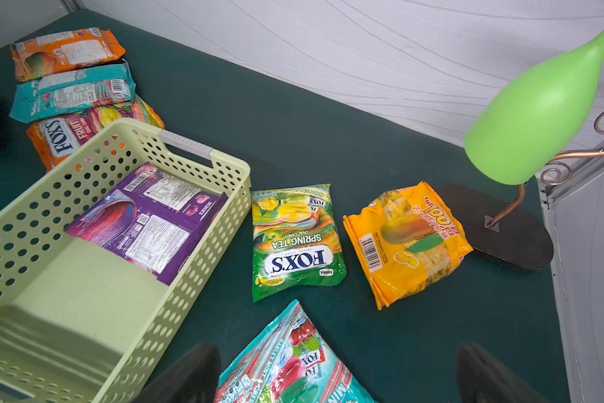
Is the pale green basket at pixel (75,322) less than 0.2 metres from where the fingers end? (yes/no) no
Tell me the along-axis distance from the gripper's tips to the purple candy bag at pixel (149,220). 0.246 metres
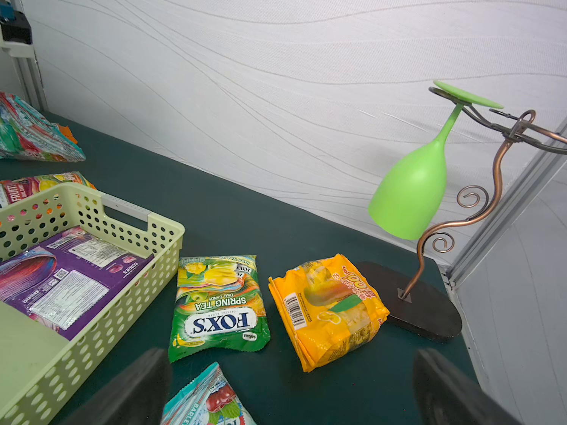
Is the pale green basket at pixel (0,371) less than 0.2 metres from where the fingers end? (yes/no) no
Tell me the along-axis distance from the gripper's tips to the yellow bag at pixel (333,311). 0.223 metres
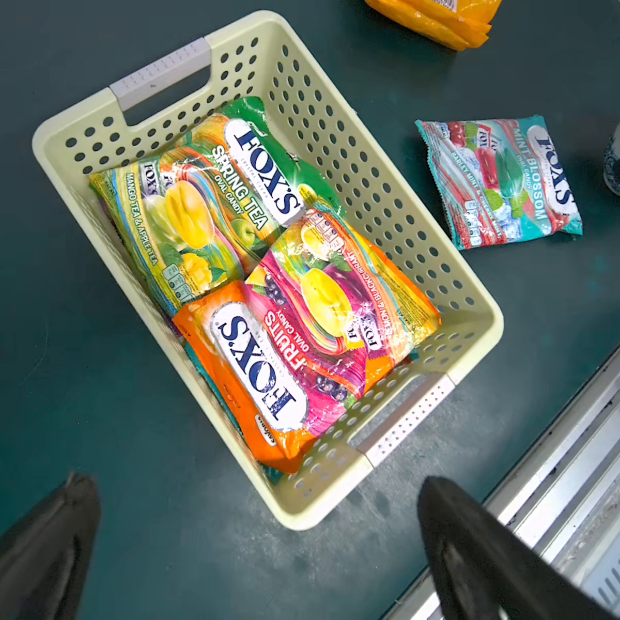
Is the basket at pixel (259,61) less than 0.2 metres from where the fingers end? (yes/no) no
